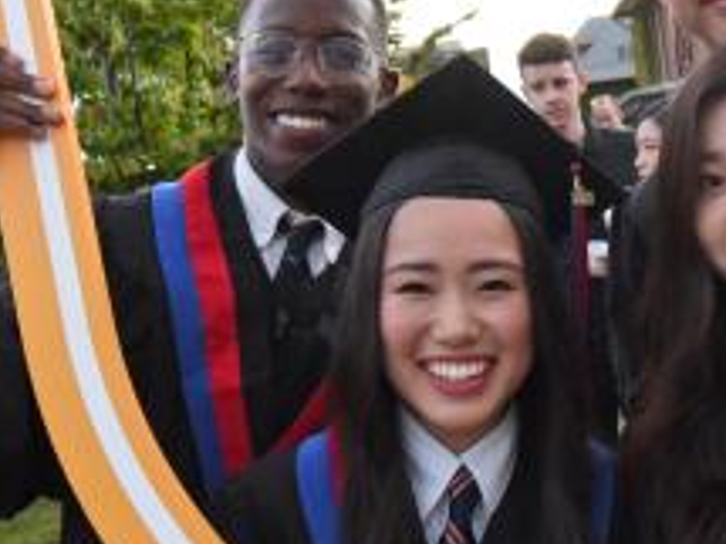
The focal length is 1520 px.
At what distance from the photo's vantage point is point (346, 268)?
2370mm

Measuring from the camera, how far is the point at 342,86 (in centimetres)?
249

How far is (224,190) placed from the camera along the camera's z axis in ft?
8.18

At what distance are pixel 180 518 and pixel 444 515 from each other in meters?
0.37

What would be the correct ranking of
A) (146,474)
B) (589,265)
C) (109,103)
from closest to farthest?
(146,474)
(589,265)
(109,103)

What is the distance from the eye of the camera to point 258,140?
8.25 feet

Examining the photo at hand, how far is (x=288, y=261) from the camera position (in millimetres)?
2436

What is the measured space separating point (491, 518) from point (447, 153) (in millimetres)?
508

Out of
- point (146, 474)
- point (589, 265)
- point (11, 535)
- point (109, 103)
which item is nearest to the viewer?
point (146, 474)

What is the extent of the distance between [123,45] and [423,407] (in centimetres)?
390

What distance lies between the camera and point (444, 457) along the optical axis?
2.07m

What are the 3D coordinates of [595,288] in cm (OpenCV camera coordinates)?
(36, 3, 237)

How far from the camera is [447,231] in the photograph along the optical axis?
2.00m

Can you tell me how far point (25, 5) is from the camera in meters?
1.96

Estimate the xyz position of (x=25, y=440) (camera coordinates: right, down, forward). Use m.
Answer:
(-0.46, 0.23, 2.23)

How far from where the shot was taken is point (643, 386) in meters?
2.01

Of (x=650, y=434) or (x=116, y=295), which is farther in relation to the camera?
(x=116, y=295)

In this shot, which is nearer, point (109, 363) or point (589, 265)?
point (109, 363)

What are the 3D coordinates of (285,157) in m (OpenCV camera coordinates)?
(-0.12, -0.18, 2.47)

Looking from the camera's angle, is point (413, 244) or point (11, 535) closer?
point (413, 244)

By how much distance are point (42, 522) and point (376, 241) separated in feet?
23.7

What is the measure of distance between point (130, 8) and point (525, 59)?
1.83 meters

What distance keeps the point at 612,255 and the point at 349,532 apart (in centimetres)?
59
